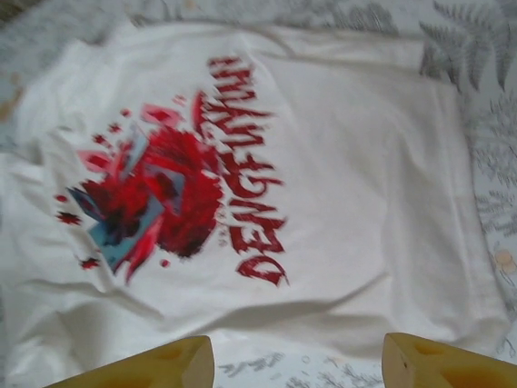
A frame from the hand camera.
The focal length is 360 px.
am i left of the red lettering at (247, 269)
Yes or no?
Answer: No
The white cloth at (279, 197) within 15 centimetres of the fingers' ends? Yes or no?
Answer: No
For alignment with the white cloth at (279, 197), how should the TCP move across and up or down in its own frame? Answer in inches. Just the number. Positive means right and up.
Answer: -0.5, -2.2
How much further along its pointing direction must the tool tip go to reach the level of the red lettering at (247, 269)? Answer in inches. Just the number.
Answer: 8.5
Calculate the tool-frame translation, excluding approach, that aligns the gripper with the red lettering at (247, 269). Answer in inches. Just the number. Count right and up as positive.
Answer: -1.7, -4.6
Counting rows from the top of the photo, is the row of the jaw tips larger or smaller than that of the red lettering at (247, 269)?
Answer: Larger
